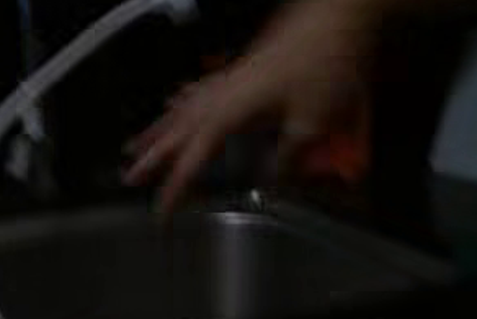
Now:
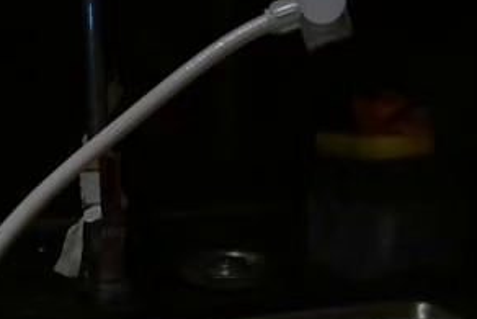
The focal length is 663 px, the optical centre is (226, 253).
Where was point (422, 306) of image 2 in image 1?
[255, 194]
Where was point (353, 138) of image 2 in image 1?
[205, 82]
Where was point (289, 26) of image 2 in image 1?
[161, 10]
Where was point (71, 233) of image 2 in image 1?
[20, 149]
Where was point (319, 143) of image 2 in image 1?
[183, 87]
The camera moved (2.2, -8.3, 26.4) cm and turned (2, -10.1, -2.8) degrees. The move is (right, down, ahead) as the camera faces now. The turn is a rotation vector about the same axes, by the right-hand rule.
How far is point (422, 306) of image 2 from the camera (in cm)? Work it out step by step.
Match in image 1: (255, 194)
Lens distortion: small
Without the rotation = (255, 194) rotated by (-2, 10.1, 2.8) degrees = (376, 221)
Parallax in y = 221 − 306 = -85 px
Pixels from centre = 221 − 253 = -32 px
Depth = (focal length × move down − pixels from centre × move ahead) / parallax = (663 × (-8.3) − (-32) × 26.4) / (-85) = (-5502.9 − (-844.8)) / (-85) = -4658.1 / (-85) = 54.8 cm
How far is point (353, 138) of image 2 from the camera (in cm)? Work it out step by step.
Match in image 1: (205, 82)
Lens distortion: small
Without the rotation = (205, 82) rotated by (-2, 10.1, 2.8) degrees = (330, 107)
Parallax in y = 107 − 138 = -31 px
Pixels from centre = 107 − 253 = -146 px
Depth = (focal length × move down − pixels from centre × move ahead) / parallax = (663 × (-8.3) − (-146) × 26.4) / (-31) = (-5502.9 − (-3854.4)) / (-31) = -1648.5 / (-31) = 53.2 cm
